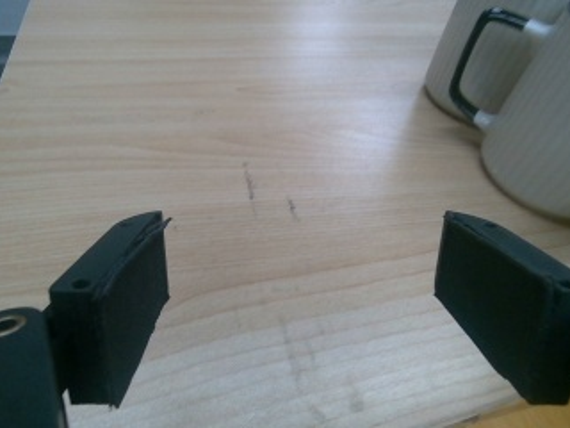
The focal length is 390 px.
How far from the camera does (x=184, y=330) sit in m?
0.16

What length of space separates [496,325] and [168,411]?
11.3 cm

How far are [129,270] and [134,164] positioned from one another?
0.16 metres

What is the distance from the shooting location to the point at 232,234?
0.20 metres

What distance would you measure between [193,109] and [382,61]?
18.0 centimetres

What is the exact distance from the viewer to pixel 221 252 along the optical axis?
18.7cm

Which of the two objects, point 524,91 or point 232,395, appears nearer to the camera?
point 232,395

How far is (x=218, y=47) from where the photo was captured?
1.051 feet

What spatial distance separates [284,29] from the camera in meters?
0.36

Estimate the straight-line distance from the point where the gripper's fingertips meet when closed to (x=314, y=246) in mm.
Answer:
85

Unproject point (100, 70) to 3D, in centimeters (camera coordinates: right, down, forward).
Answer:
(-13.5, -10.5, 27.4)

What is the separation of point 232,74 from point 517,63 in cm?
18.9

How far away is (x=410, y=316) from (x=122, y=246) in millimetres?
143

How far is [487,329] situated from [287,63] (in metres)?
0.28

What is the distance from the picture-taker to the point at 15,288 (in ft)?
0.52

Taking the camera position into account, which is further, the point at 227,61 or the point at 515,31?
the point at 227,61

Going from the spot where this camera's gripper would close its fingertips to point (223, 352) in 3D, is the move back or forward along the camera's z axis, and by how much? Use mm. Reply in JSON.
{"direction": "forward", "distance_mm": 41}

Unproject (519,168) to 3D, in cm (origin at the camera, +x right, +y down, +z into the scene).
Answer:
(13.5, -2.6, 23.1)

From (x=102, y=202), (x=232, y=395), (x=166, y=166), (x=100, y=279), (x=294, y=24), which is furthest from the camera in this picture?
(x=294, y=24)

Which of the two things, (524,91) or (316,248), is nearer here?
(316,248)

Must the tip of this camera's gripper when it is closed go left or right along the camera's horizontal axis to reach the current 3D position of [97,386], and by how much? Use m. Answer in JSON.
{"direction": "left", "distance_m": 0.036}

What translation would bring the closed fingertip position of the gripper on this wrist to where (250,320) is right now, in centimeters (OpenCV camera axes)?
(-1.8, 3.8, 5.2)

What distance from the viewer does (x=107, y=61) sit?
0.931 ft

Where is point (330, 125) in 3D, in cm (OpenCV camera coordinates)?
(3.1, -6.1, 26.9)

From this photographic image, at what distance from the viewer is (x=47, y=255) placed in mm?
171

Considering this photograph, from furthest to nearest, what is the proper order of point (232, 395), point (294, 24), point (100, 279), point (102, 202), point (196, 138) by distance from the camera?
1. point (294, 24)
2. point (196, 138)
3. point (102, 202)
4. point (232, 395)
5. point (100, 279)

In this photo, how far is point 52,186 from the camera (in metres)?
0.20
